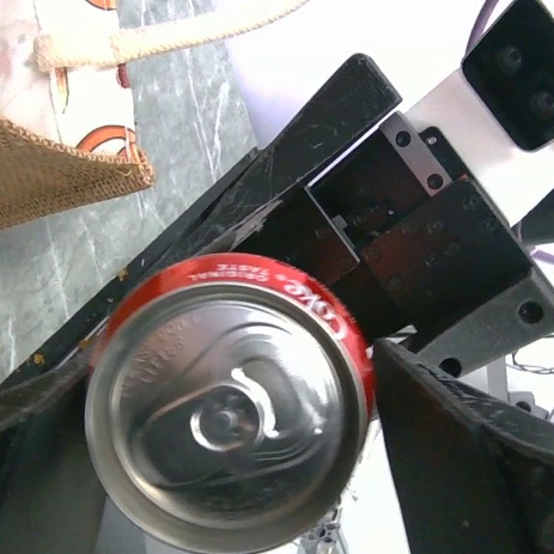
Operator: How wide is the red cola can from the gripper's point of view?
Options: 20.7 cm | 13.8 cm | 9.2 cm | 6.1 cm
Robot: 6.1 cm
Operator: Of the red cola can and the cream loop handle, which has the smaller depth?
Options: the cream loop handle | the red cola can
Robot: the red cola can
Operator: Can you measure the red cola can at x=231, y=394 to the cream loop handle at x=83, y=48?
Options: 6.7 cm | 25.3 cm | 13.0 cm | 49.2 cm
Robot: 13.0 cm
